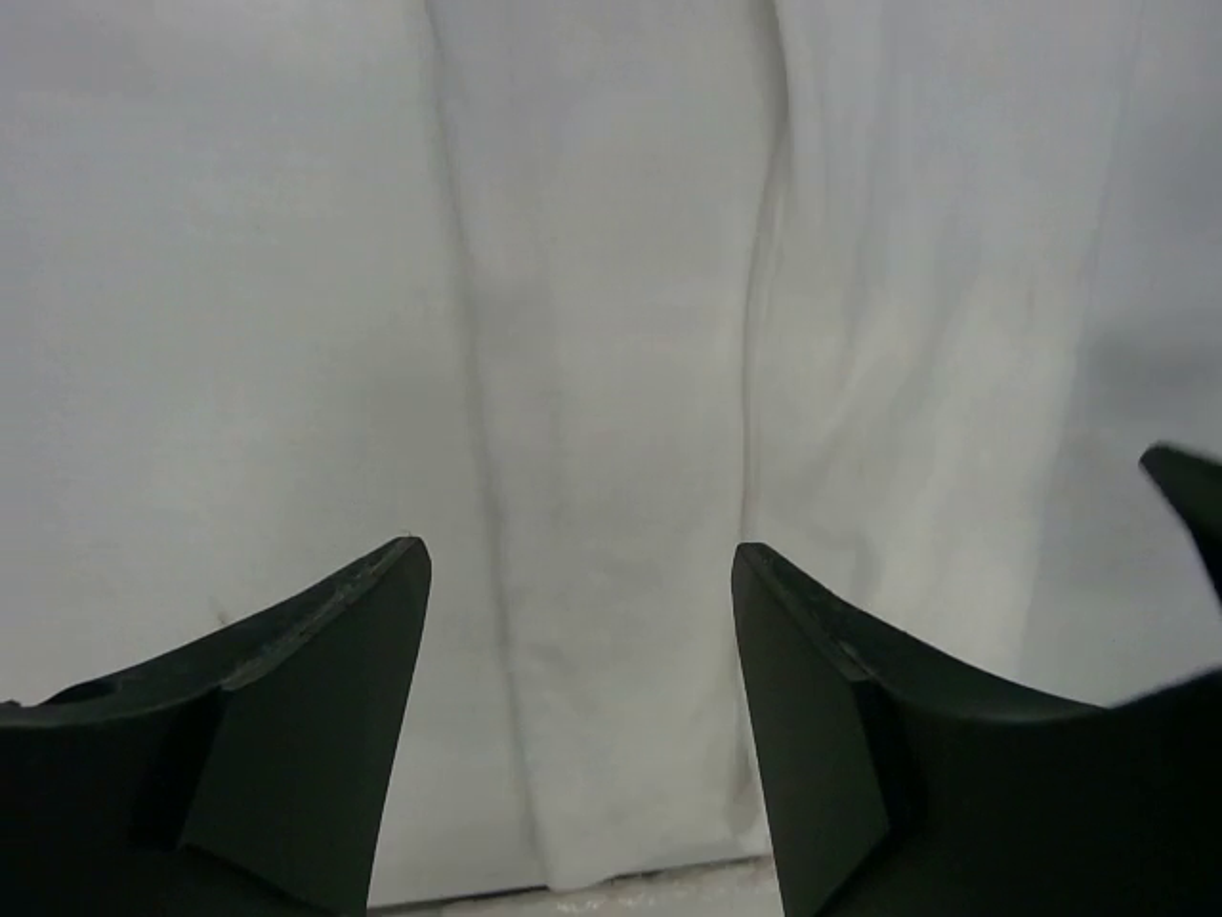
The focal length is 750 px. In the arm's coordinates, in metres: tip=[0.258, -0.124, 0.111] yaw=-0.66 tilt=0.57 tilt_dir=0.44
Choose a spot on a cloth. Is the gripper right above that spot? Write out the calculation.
Cloth: pixel (611, 383)
Where the gripper would land: (503, 418)
Error right in the picture ≈ 0.035 m
Error up in the picture ≈ 0.009 m
Picture right, in the arm's axes = (cos(yaw), sin(yaw)) = (cos(-0.66), sin(-0.66)) = (0.790, -0.613)
Picture up, in the arm's axes = (-sin(yaw), cos(yaw)) = (0.613, 0.790)
Move = error right * picture right + error up * picture up = 0.035 * (0.790, -0.613) + 0.009 * (0.613, 0.790) = (0.033, -0.014) m
New position = tip + move = (0.258, -0.124) + (0.033, -0.014) = (0.291, -0.138) m
Distance to move = sqrt(0.033^2 + (-0.014)^2) = 0.036 m
Lined up (within 0.02 m)? 0.036 >= 0.02, so no
